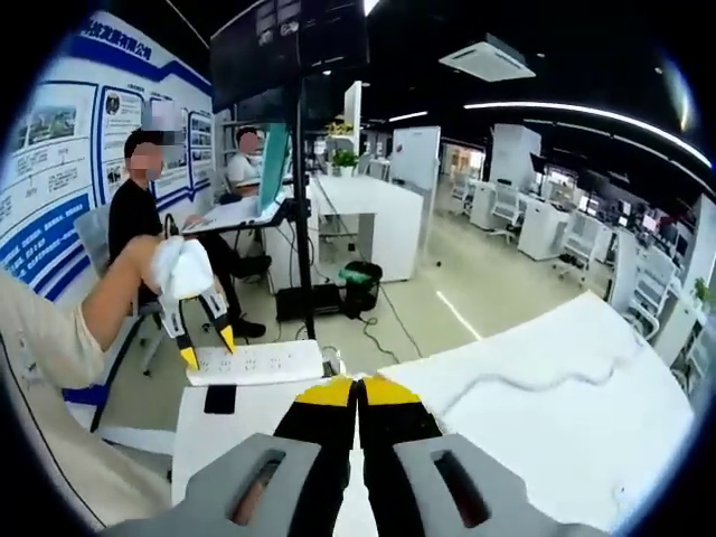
From the viewpoint of this photo, the point at (489, 366) is 1.1ft away.
The camera sees the point at (371, 125) at a depth of 14.3ft.
Between the point at (461, 219) and the point at (227, 354), the nearer to the camera turns out to be the point at (227, 354).
Looking at the point at (387, 131) and the point at (399, 253), what sits nearer the lens is the point at (399, 253).
The point at (488, 97) lies at roughly 9.7ft from the camera.
As the crow flies, the point at (488, 97) to the point at (371, 125) is 8.3ft.
Straight-line distance, the point at (399, 253) to the point at (461, 219): 9.1ft.
Between the point at (489, 366) and the point at (387, 131), the distance is 17.1ft.
